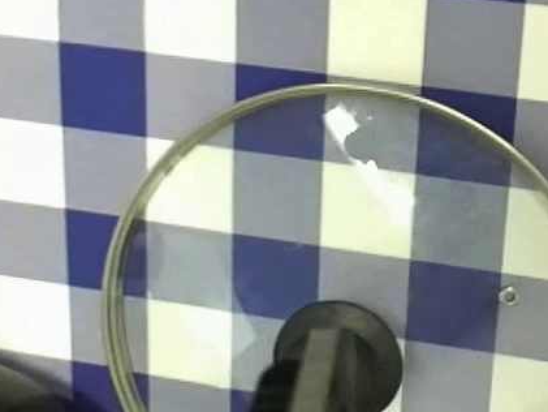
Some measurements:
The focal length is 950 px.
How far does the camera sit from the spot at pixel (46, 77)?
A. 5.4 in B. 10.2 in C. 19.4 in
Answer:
C
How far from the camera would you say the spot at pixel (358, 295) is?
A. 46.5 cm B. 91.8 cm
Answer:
A
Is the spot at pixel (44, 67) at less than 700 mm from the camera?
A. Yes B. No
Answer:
A
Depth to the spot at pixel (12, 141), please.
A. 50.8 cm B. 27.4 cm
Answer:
A
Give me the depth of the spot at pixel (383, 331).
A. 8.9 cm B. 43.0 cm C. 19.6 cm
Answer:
B
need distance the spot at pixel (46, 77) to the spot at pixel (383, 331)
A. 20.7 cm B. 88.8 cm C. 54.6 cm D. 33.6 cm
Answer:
A
